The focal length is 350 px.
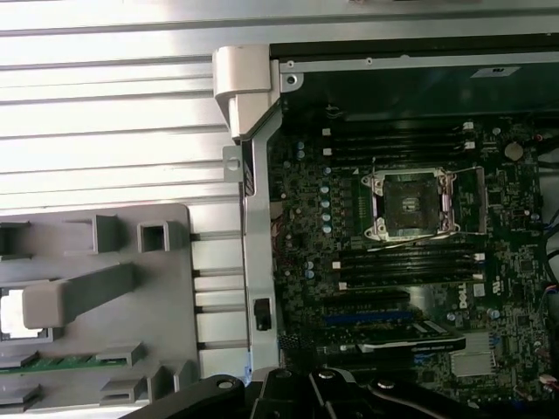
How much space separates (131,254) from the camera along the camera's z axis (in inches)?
14.71

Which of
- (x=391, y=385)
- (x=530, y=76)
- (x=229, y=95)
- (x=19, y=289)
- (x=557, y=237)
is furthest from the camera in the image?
(x=557, y=237)

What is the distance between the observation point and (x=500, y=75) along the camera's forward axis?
0.26 metres

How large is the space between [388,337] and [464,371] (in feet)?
0.41

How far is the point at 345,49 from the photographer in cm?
21.6

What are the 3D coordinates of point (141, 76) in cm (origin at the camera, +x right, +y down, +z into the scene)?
(-15.3, -15.3, 38.6)

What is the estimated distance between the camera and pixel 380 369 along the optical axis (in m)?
0.36

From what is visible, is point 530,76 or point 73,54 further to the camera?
point 73,54

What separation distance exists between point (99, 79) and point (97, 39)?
4.6 centimetres

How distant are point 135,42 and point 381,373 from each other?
450 mm

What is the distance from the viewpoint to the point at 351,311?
36.0cm

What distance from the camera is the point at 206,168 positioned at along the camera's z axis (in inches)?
15.12

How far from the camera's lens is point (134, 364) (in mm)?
369

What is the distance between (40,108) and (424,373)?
507 millimetres

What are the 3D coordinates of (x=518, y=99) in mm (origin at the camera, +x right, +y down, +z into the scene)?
(229, -108, 326)

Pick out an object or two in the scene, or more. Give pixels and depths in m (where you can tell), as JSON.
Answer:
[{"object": "cpu", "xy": [13, 312]}, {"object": "fixture", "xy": [106, 253], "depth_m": 0.372}, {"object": "socket", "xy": [410, 205], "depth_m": 0.363}]

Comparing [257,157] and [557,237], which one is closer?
[257,157]

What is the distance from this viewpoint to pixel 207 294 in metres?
0.38
